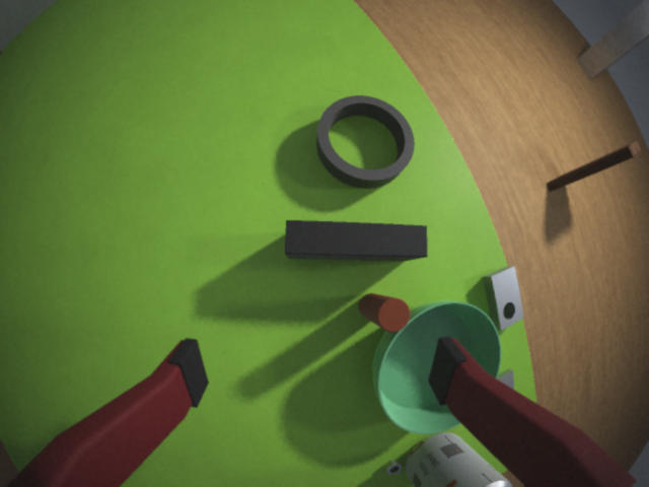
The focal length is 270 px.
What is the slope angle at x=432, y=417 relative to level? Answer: 80 degrees
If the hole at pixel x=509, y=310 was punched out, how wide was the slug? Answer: 2 centimetres
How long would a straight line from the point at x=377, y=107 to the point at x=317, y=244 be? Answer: 16 centimetres
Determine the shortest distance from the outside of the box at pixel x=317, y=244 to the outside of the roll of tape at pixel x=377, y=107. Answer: 5 centimetres
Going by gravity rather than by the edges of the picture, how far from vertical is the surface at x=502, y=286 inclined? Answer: 90 degrees
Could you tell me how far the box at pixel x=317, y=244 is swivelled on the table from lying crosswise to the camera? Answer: 1 degree
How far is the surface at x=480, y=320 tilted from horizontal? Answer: 85 degrees
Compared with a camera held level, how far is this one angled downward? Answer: 81 degrees
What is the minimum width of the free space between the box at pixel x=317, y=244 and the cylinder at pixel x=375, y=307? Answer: 3 centimetres
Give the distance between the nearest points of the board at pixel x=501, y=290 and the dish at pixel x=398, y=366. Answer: 3 centimetres
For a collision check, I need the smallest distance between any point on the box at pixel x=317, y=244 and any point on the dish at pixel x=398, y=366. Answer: 4 centimetres
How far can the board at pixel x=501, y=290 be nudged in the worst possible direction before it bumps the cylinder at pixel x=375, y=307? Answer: 12 centimetres
